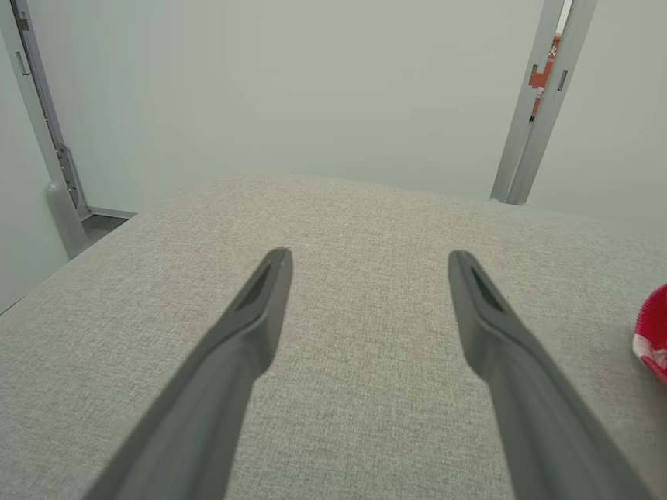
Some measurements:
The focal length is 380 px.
What is the distance between the camera and pixel x=437, y=70? Tell me briefly.
Answer: By my estimate, pixel x=437, y=70 is 666 mm from the camera.
What is the distance between the camera and pixel x=305, y=435? Tell me briefly.
Answer: By my estimate, pixel x=305, y=435 is 206 mm from the camera.
What is the distance between the camera and pixel x=517, y=387? Tell me briefly.
Answer: By my estimate, pixel x=517, y=387 is 67 mm from the camera.
What is the distance between the camera and pixel x=572, y=331? Tell me briefly.
Answer: By my estimate, pixel x=572, y=331 is 264 mm from the camera.
What is the distance between the camera and pixel x=575, y=361? Tell me briefly.
Answer: By my estimate, pixel x=575, y=361 is 243 mm from the camera.
What is the distance between the camera and pixel x=339, y=364? Tell me briefly.
Answer: By my estimate, pixel x=339, y=364 is 241 mm from the camera.
Give an estimate of the distance between pixel x=572, y=331 and pixel x=575, y=361. Tell me briefly.
Answer: The distance of pixel x=572, y=331 from pixel x=575, y=361 is about 29 mm.
is the camera less than 300 mm away from pixel x=455, y=205
(yes/no)
Answer: No
